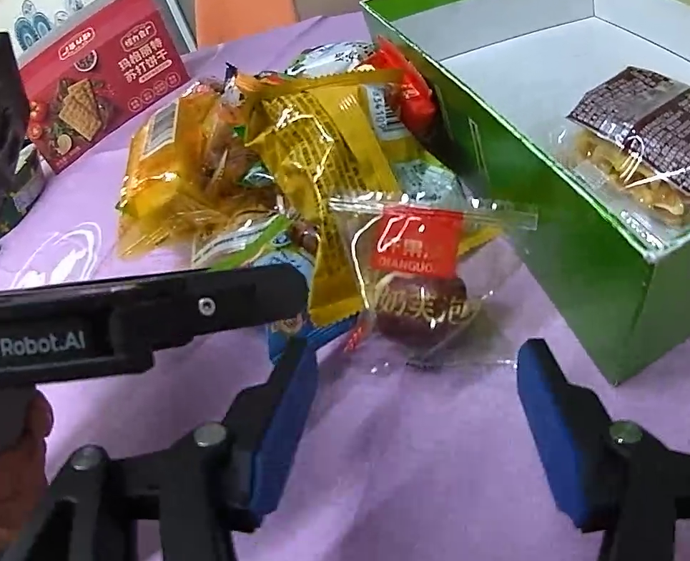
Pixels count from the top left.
- What's farther from the viewpoint: pixel (235, 151) or pixel (549, 253)?
- pixel (235, 151)
- Depth reading at pixel (112, 151)? In mm, please.
- 442 mm
- Please compute the straight-line distance between pixel (470, 138) and pixel (112, 151). In mm, please.
- 435 mm
- Estimate depth: pixel (505, 222). In mm, please.
- 124 mm
- Under 90 mm from the camera, pixel (470, 138)?
- no
- I'd like the distance from the camera to pixel (261, 28). In mm, please.
- 924 mm
